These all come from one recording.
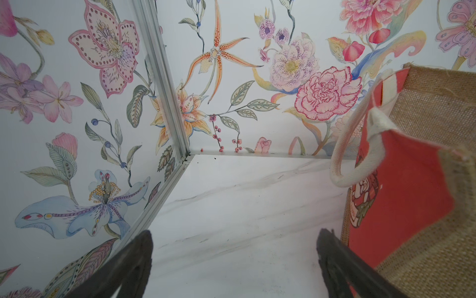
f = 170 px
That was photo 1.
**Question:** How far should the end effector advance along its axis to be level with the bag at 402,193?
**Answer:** For the fingertips to be even with the bag at 402,193, the arm must advance 4.7 cm.

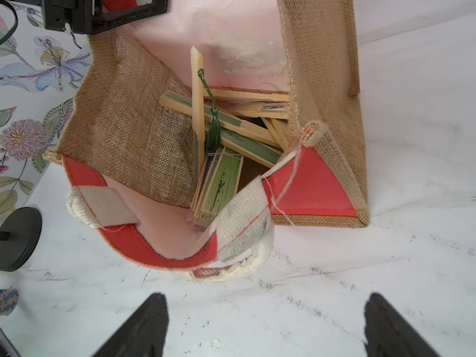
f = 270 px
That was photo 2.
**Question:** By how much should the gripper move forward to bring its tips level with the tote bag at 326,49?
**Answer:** Depth-wise, along the approach, the tote bag at 326,49 lies in front of the fingers by 17.8 cm.

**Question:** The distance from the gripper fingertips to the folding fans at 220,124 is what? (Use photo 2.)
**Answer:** The distance separating the folding fans at 220,124 from the fingertips is 26.8 cm.

